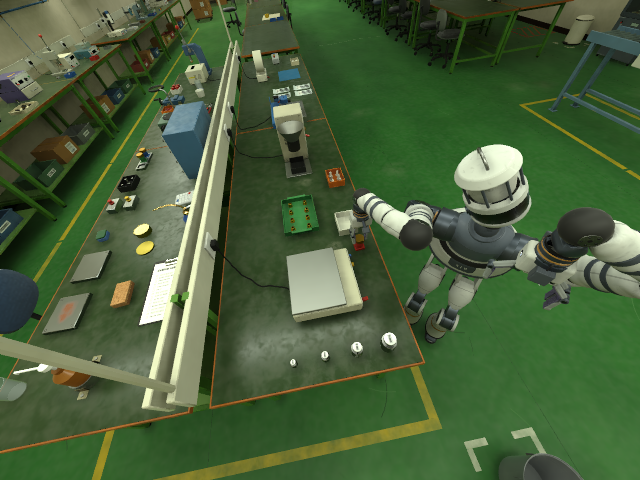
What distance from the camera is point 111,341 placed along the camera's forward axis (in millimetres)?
962

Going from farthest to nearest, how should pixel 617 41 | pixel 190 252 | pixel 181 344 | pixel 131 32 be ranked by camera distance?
pixel 131 32 → pixel 617 41 → pixel 190 252 → pixel 181 344

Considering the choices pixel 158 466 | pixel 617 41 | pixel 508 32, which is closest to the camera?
pixel 158 466

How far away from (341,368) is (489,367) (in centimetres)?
119.2

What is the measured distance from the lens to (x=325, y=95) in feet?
13.507

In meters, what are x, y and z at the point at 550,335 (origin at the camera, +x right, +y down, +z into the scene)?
(1.454, 0.602, 1.547)

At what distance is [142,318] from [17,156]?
13.084 ft

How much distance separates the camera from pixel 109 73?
16.622 feet

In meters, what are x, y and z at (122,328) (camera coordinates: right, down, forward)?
(-0.799, 0.358, 0.992)

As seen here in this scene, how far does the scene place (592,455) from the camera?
1.202 metres

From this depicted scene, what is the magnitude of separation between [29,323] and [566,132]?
558.7 centimetres

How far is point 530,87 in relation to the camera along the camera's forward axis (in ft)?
11.814

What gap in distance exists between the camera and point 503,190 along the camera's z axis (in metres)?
0.610

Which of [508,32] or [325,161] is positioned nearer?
[325,161]

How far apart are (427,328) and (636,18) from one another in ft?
18.723

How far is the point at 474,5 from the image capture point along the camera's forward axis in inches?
155.01

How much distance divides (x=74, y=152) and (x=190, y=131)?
314.5 cm

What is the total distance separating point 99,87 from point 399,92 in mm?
5597

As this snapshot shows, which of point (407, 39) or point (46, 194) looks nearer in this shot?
point (46, 194)

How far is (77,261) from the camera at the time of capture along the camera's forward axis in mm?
1242

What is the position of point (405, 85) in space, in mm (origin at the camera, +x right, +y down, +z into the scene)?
(1415, -2557, 4059)

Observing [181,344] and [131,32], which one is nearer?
[181,344]

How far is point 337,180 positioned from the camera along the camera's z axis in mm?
1438
